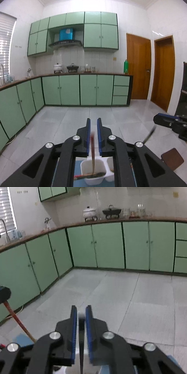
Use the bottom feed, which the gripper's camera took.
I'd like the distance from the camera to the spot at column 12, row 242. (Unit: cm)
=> 149.6
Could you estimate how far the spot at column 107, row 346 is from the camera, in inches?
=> 2.9
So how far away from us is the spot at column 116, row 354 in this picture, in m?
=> 0.063
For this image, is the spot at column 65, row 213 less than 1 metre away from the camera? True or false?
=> false
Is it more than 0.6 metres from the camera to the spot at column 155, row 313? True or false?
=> true
